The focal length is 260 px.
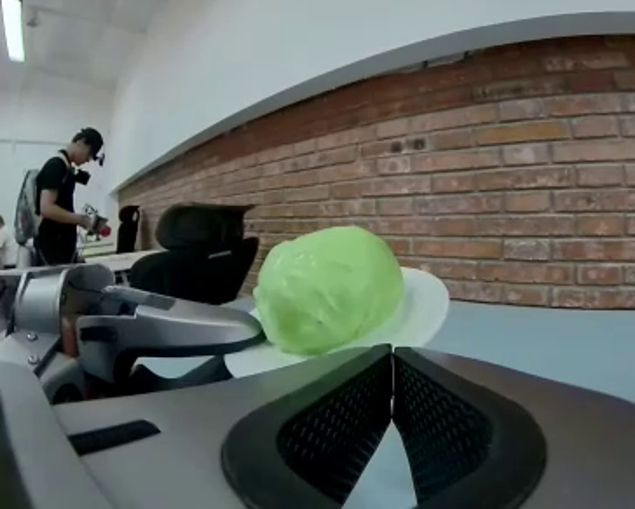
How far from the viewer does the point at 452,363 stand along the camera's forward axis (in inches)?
3.40

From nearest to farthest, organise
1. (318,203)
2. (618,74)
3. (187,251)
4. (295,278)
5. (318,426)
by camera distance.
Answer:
(318,426), (295,278), (618,74), (187,251), (318,203)

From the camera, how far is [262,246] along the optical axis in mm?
1157

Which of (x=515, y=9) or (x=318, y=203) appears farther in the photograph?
(x=318, y=203)

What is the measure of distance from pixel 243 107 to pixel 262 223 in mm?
472

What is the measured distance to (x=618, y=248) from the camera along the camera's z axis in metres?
0.33

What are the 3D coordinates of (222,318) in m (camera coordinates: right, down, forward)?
(-0.057, 0.038, 0.161)

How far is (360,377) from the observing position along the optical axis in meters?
0.09

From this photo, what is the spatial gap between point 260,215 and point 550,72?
1116mm

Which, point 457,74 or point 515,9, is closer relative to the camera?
point 515,9

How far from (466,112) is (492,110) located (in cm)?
6.8

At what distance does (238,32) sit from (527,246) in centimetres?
136.5

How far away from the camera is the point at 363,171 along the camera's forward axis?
0.76m

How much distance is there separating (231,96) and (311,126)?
1.323 feet

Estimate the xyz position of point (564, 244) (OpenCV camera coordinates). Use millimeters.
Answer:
(540, -3, 421)

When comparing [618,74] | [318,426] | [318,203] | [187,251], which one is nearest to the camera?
[318,426]

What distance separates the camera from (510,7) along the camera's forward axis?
0.30 metres

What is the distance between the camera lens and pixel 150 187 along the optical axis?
2285 mm

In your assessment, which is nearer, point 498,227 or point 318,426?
point 318,426

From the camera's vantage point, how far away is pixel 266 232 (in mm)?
1128

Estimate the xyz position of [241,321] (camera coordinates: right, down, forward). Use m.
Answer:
(-0.046, 0.040, 0.161)

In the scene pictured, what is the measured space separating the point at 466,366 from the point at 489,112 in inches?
25.83

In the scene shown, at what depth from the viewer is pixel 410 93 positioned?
61.1cm
